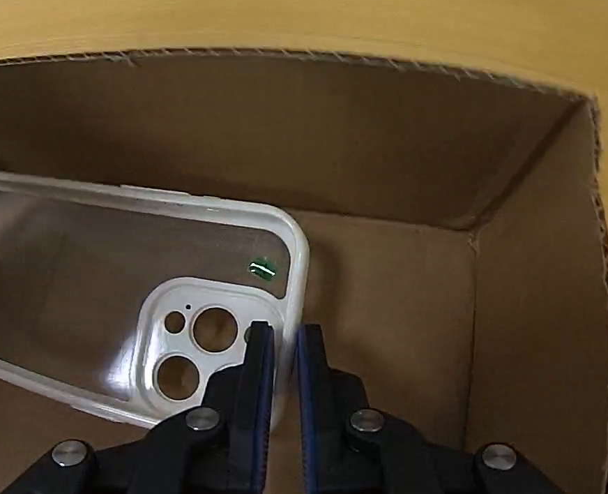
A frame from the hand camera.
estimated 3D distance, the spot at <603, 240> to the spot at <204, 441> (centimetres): 10
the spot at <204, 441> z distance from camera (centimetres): 7
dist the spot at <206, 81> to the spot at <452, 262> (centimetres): 10
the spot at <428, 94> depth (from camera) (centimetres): 11
